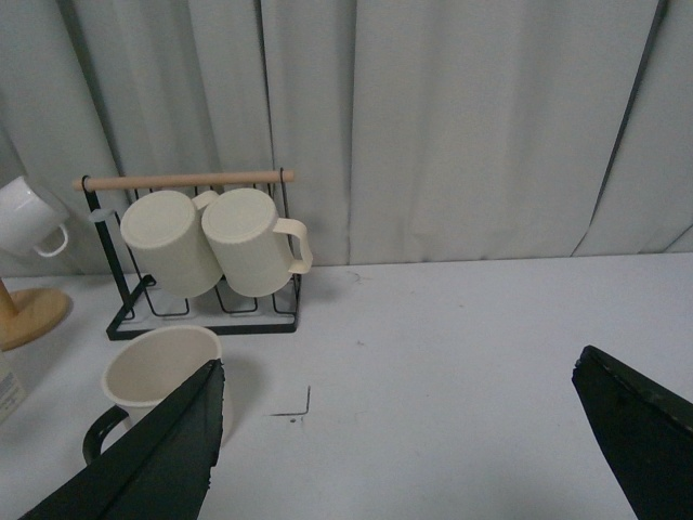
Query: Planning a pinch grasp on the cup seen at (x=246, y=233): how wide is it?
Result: Probably around 8.8cm.
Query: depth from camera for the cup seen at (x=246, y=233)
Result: Around 41.1cm.
